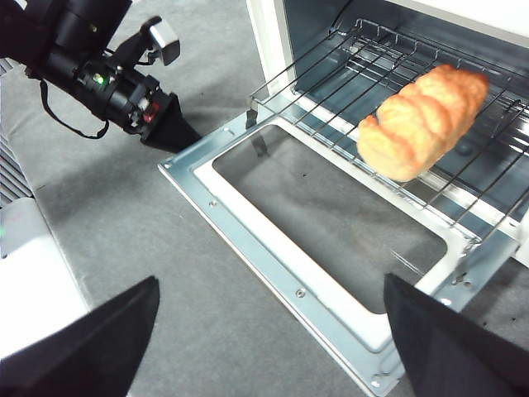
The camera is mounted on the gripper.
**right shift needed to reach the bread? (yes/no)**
Yes

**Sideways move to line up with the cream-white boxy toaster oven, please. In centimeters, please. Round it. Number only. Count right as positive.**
1

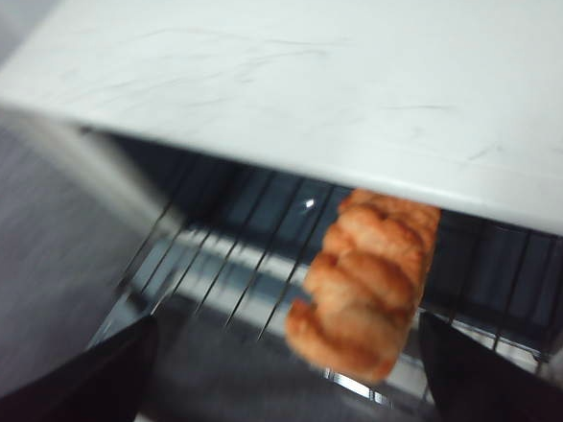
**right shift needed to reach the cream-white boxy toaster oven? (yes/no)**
No

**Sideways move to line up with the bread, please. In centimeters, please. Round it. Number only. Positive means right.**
3

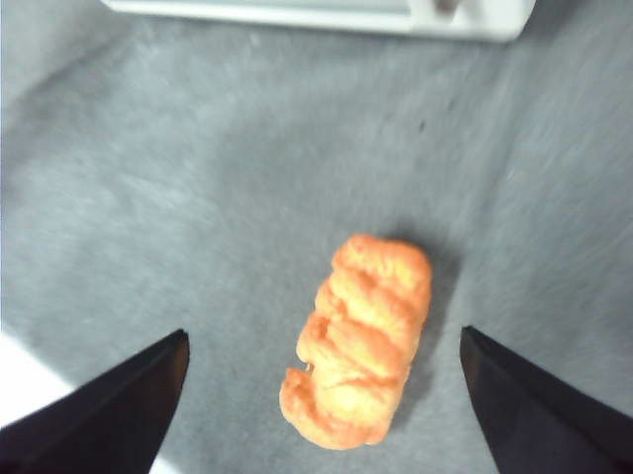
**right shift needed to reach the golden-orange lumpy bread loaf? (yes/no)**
Yes

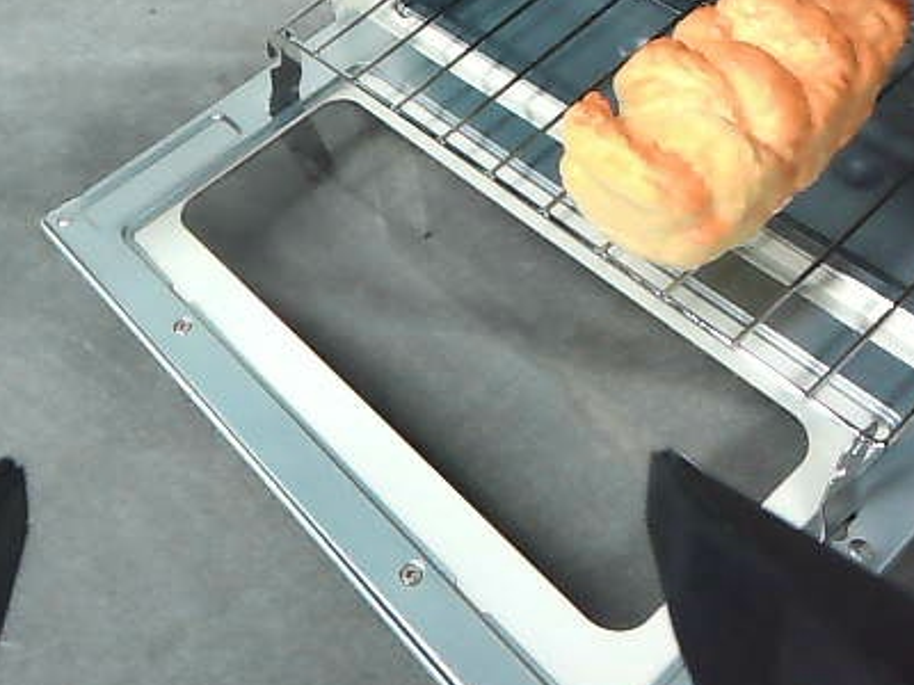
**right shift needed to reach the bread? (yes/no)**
Yes

